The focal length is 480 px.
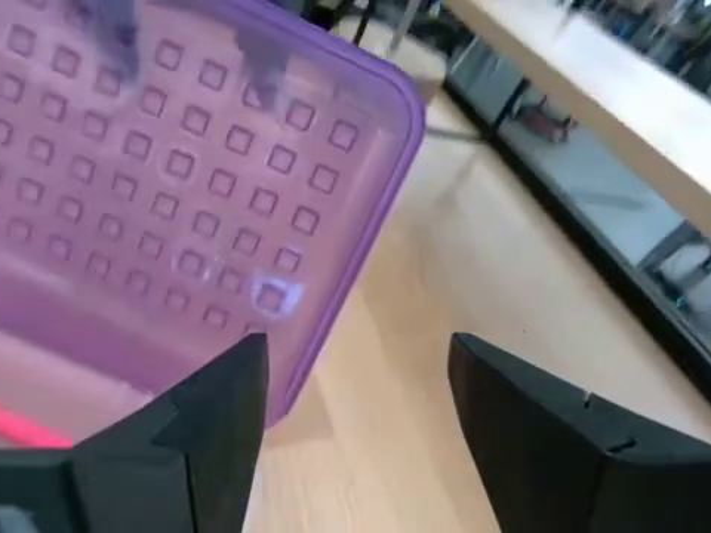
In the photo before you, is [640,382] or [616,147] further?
[640,382]

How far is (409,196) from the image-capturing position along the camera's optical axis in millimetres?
402

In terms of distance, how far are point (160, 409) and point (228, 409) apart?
0.033 ft

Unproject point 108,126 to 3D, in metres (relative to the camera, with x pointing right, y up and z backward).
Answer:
(-0.079, 0.045, -0.146)

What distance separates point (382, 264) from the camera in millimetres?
322

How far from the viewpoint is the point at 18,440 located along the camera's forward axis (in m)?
0.150

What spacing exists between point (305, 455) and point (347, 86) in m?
0.149

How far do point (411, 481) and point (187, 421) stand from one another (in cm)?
17.8

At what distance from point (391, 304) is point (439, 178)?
19.0cm

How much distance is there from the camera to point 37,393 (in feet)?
0.547

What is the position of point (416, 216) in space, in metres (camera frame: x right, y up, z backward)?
(0.047, 0.039, -0.383)

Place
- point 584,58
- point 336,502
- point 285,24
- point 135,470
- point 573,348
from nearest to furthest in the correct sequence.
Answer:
point 135,470 < point 285,24 < point 336,502 < point 584,58 < point 573,348

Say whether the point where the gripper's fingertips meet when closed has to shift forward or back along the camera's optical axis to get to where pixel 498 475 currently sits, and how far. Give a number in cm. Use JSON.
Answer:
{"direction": "back", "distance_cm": 2.4}

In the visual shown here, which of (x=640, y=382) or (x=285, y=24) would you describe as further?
(x=640, y=382)

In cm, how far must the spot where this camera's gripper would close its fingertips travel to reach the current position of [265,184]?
6.8

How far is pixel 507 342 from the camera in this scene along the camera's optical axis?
1.045 feet

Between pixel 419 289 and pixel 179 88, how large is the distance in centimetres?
21.3

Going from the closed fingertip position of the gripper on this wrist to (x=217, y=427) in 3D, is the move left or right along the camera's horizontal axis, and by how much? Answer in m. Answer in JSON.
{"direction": "left", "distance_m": 0.020}

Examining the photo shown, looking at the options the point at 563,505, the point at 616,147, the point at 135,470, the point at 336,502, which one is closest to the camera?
the point at 135,470

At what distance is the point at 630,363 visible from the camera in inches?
14.15

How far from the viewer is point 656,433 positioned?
6.5cm

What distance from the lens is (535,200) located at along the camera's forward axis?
1.635 ft

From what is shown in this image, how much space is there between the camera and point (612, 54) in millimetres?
363

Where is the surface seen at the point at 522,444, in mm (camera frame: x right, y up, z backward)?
(26, -28, -78)

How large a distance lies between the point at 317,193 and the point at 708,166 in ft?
0.584

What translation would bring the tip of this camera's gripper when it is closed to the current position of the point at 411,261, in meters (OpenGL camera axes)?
(0.037, 0.023, -0.229)
